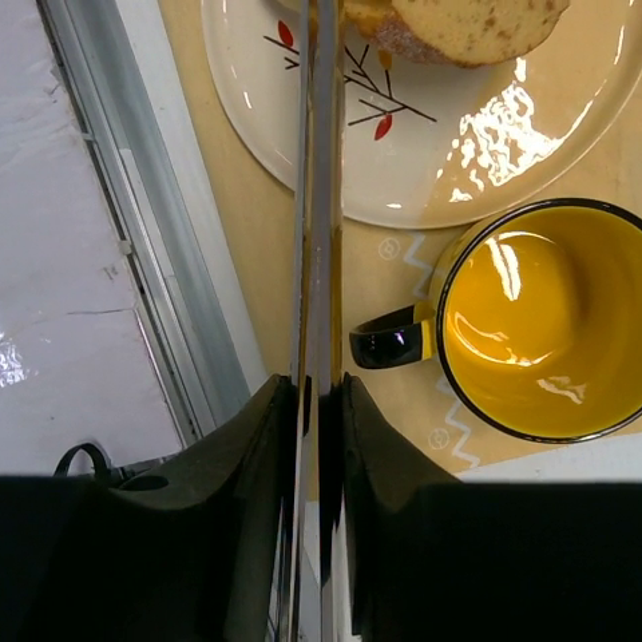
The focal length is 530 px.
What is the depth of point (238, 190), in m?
0.273
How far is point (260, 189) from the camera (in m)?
0.271
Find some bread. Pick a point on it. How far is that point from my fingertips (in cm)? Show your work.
Where the fingertips would meet: pixel (316, 387), depth ≈ 14.9 cm
Bread: pixel (435, 32), depth ≈ 18.4 cm
Forward = object depth − fingertip depth = 18.4 − 14.9 = 3.5 cm
Right of the fingertips ≈ 4.0 cm
Down from the fingertips ≈ -12.1 cm
Total distance = √(forward² + right² + down²) = √(3.5² + 4.0² + (-12.1)²) = 13.2 cm
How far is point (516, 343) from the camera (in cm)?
26.3
